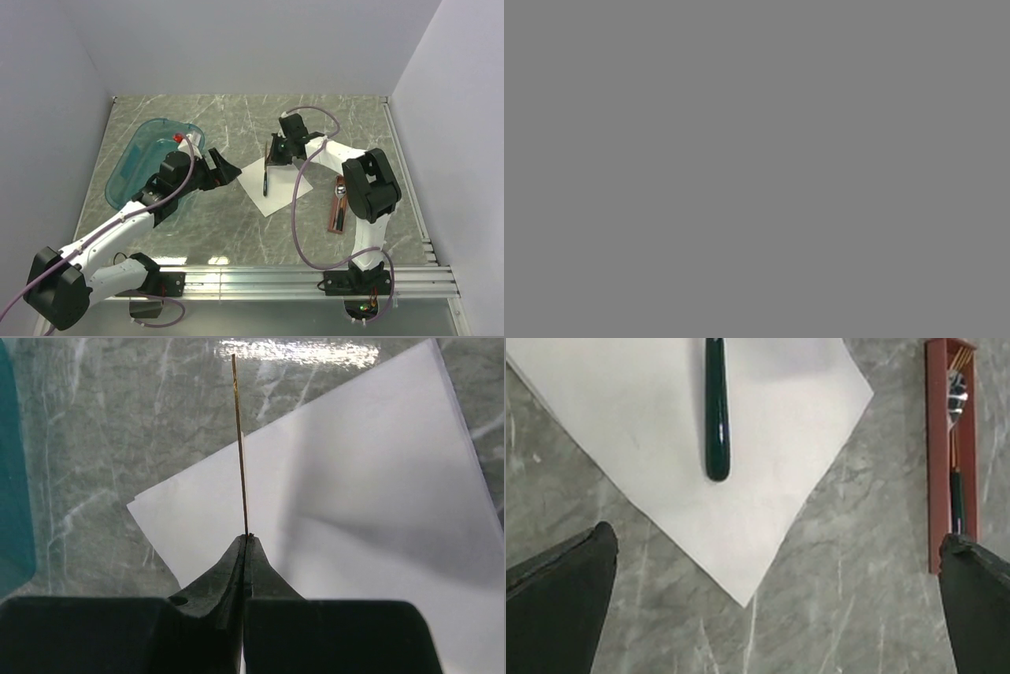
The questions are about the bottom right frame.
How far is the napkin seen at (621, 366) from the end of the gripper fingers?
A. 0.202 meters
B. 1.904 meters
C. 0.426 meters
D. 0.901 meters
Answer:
A. 0.202 meters
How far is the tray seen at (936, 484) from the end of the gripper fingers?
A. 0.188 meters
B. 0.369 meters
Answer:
B. 0.369 meters
